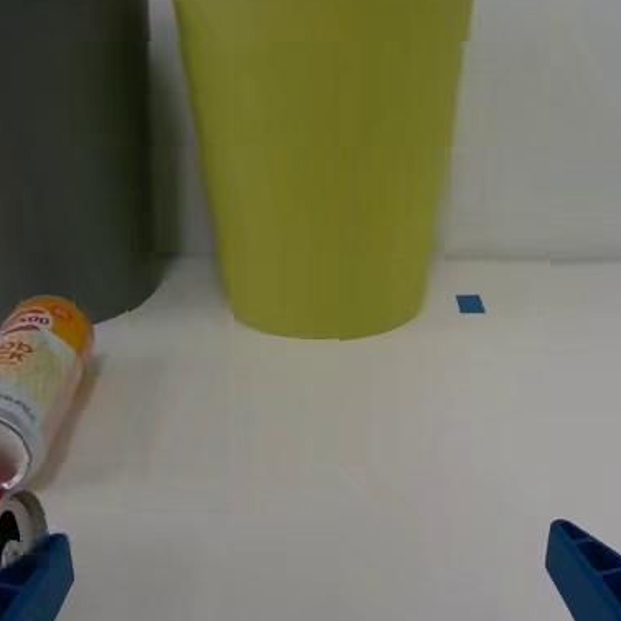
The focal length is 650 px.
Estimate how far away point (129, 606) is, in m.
0.249
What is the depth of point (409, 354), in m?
0.435
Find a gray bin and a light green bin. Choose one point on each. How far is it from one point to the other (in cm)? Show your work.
Gray bin: pixel (33, 129), depth ~ 40.0 cm
Light green bin: pixel (322, 129), depth ~ 37.9 cm
Offset across the image ~ 17.9 cm
Depth offset = 40.0 - 37.9 = 2.1 cm
Total distance = sqrt(offset across the image**2 + depth offset**2) = sqrt(17.9**2 + 2.1**2) = 18.0 cm
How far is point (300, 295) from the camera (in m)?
0.439
